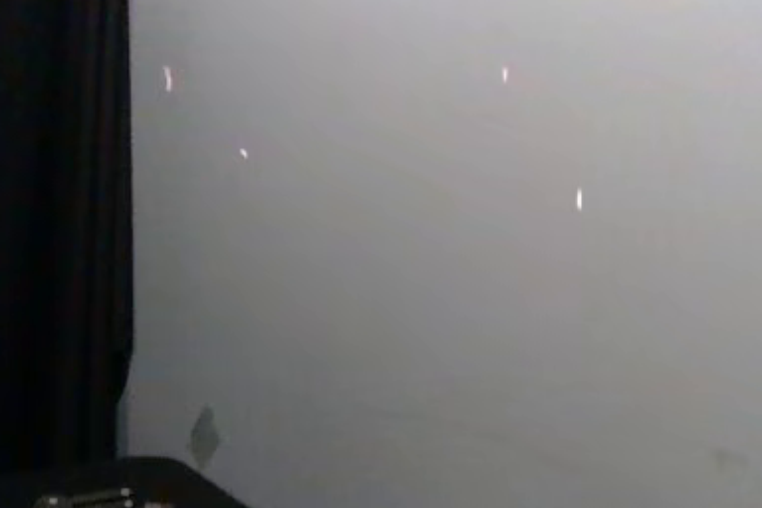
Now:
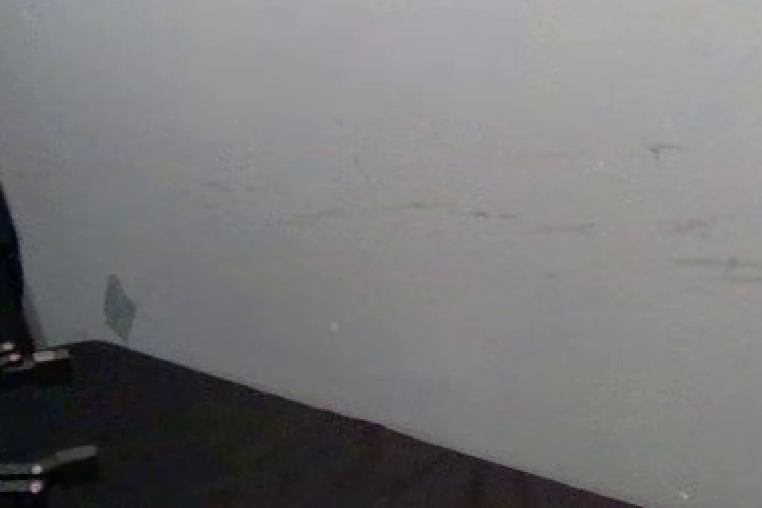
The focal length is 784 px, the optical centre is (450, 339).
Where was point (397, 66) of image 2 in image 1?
[510, 318]
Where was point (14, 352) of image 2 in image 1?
[130, 498]
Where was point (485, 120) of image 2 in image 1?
[576, 385]
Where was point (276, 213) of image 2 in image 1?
[372, 404]
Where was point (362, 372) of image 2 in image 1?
out of view
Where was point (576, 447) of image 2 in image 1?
out of view
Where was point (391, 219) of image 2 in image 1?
[474, 441]
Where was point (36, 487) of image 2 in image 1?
out of view
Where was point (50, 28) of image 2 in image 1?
[218, 194]
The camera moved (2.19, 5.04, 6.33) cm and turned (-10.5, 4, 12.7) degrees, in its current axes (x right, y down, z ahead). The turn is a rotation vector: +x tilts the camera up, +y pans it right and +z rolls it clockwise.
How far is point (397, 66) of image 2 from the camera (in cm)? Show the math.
Same point in image 1: (510, 318)
Lens distortion: small
Corrected for the turn = (510, 318) rotated by (10.5, -4, -12.7) degrees = (434, 166)
Disparity in y = 166 - 66 = 100 px
Pixels from centre = 166 - 339 = -173 px
Depth = (focal length × move down - pixels from centre × move ahead) / disparity = (784 × 5.04 - (-173) × 6.33) / 100 = (3951.36 - (-1095.09)) / 100 = 5046.45 / 100 = 50.5 cm
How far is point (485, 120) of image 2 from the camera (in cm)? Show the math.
Same point in image 1: (576, 385)
Lens distortion: small
Corrected for the turn = (576, 385) rotated by (10.5, -4, -12.7) degrees = (513, 219)
Disparity in y = 219 - 120 = 99 px
Pixels from centre = 219 - 339 = -120 px
Depth = (focal length × move down - pixels from centre × move ahead) / disparity = (784 × 5.04 - (-120) × 6.33) / 99 = (3951.36 - (-759.6)) / 99 = 4710.96 / 99 = 47.6 cm
